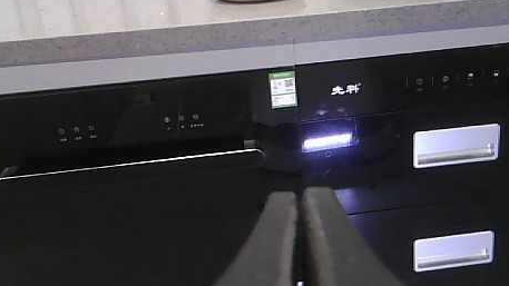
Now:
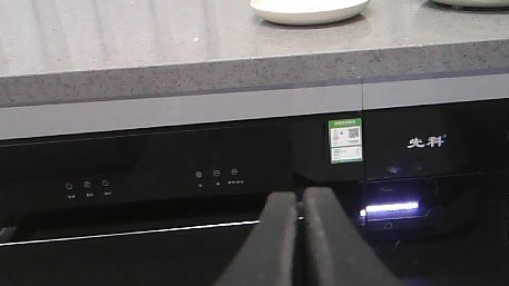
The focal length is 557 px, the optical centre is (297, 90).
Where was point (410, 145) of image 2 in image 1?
[333, 92]
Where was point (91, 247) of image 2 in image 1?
[81, 181]
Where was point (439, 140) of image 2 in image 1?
[355, 88]
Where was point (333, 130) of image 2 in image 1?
[273, 81]
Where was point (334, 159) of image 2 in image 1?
[274, 105]
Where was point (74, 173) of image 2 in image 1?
[65, 120]
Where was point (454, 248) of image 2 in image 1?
[372, 175]
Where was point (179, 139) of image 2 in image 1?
[151, 91]
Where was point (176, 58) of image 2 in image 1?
[147, 26]
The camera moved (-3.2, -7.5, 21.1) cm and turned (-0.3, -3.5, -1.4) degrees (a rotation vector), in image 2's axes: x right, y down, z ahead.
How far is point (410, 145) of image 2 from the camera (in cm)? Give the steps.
In image 1: (333, 92)
Lens distortion: small
Without the rotation = (333, 92) rotated by (0.3, 3.5, 1.4) degrees = (367, 90)
Shift in y = 90 − 145 = -55 px
Pixels from centre = 90 − 90 = 0 px
Depth = (focal length × move down − pixels from centre × move ahead) / shift = (557 × (-7.5) − 0 × 21.1) / (-55) = (-4177.5 − 0) / (-55) = -4177.5 / (-55) = 76.0 cm
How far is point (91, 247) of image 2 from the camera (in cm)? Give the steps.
In image 1: (81, 181)
Lens distortion: small
Without the rotation = (81, 181) rotated by (0.3, 3.5, 1.4) degrees = (117, 171)
Shift in y = 171 − 247 = -76 px
Pixels from centre = 171 − 90 = 81 px
Depth = (focal length × move down − pixels from centre × move ahead) / shift = (557 × (-7.5) − 81 × 21.1) / (-76) = (-4177.5 − 1709.1) / (-76) = -5886.6 / (-76) = 77.5 cm
